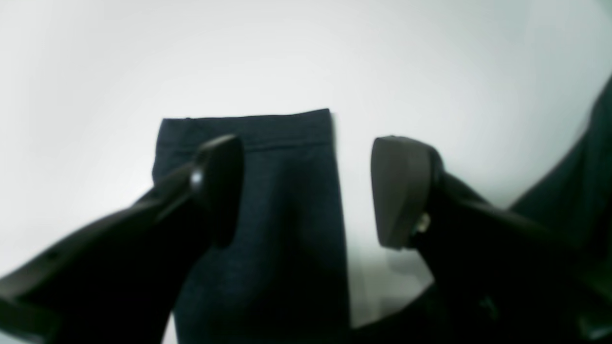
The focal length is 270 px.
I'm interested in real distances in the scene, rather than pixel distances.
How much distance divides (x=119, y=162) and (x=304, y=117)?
11.6 cm

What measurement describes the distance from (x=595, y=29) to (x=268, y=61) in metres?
0.22

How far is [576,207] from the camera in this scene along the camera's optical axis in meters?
0.14

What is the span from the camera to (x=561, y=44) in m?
0.17

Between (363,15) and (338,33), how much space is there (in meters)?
0.02

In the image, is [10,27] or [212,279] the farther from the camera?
[10,27]

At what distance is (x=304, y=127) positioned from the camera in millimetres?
155

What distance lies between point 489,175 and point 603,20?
0.463 ft

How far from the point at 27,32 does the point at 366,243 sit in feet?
0.86

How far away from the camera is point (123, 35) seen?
0.18 meters

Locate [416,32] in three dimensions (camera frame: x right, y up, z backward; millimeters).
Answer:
(73, 92, -174)

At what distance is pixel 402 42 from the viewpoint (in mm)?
173

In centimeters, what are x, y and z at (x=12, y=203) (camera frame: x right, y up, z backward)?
(-17.7, -1.9, -15.9)

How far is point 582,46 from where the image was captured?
16.8 cm

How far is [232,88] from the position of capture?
0.17 m

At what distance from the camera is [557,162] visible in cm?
15.5

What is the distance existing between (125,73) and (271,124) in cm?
10.6

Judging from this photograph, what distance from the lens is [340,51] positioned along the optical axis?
173mm

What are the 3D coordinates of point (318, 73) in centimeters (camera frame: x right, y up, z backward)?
(0.8, 6.3, -17.0)
